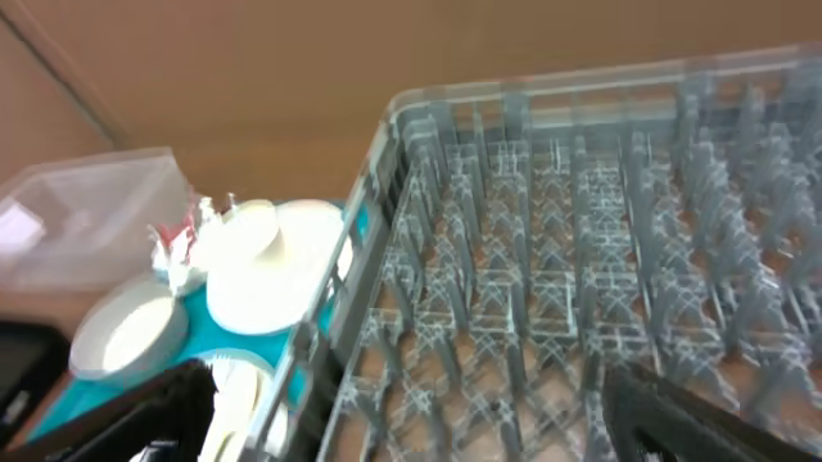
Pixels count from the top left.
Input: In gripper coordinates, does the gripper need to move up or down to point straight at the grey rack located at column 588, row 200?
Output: down
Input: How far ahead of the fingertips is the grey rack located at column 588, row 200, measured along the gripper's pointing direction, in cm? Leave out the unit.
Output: 35.8
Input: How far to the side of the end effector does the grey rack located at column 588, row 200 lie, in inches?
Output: 7.8 to the right
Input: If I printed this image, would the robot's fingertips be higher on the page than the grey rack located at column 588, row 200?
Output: no
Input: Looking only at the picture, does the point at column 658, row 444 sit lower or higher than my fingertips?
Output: lower
